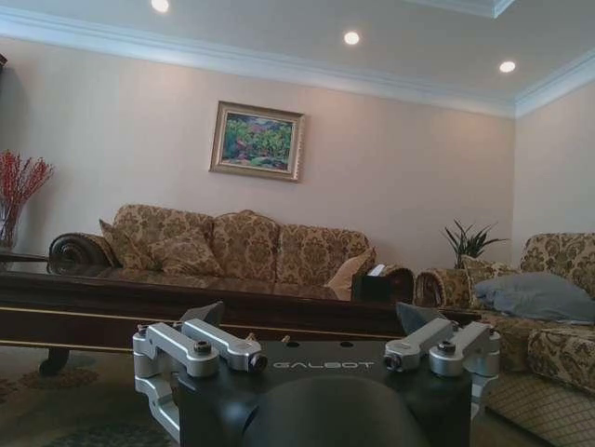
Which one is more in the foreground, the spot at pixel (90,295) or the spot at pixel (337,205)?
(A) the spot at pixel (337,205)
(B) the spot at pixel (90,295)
B

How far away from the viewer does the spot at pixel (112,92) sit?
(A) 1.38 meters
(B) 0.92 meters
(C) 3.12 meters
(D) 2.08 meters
C

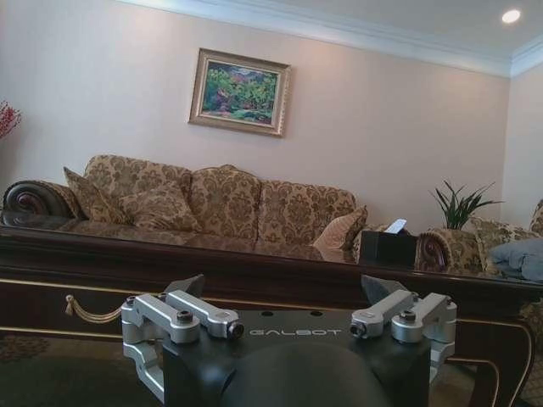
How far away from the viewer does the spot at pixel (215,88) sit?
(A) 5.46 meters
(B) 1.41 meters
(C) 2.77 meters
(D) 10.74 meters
C

